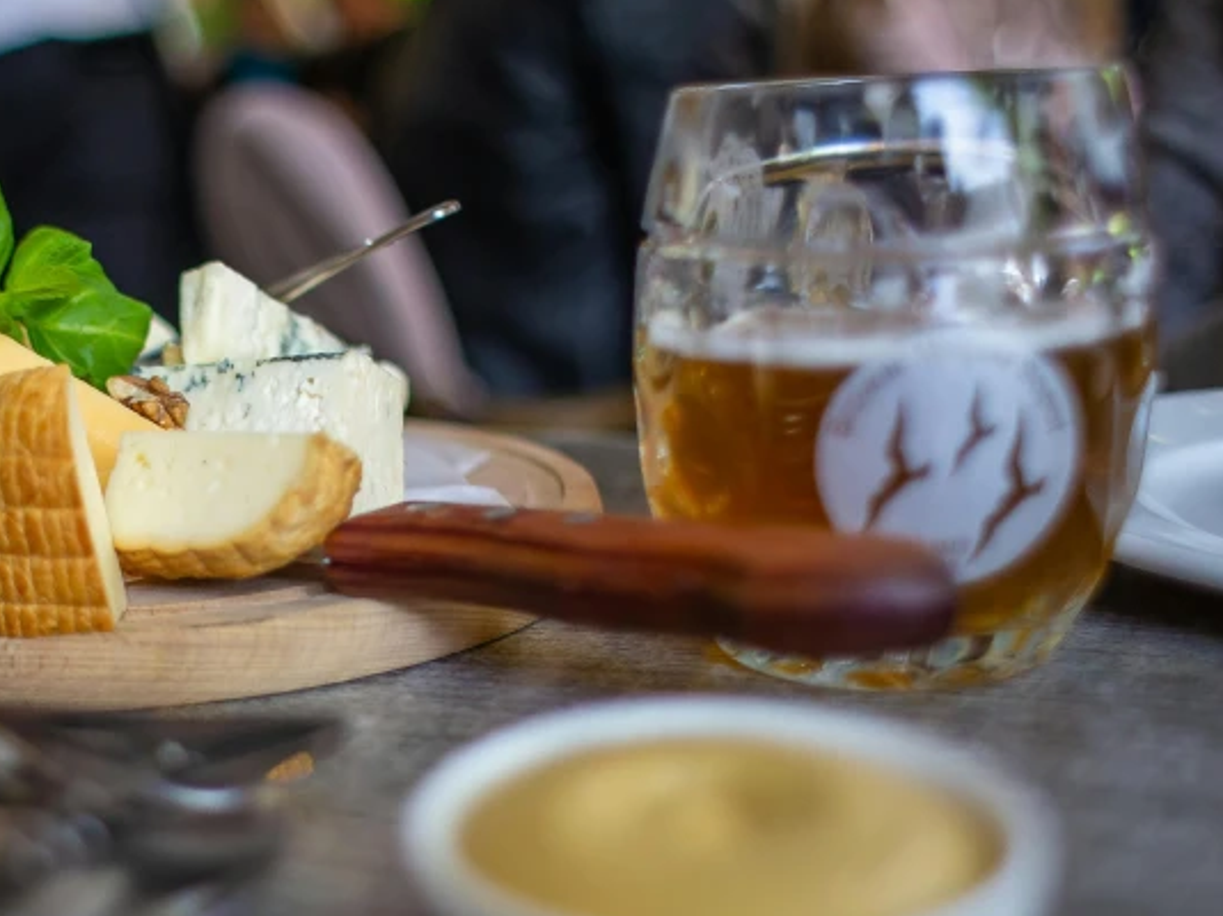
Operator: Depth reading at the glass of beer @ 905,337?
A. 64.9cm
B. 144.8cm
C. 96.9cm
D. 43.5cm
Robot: D
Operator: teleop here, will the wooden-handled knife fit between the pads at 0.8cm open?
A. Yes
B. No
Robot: B
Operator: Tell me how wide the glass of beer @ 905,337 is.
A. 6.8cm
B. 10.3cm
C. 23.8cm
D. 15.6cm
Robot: B
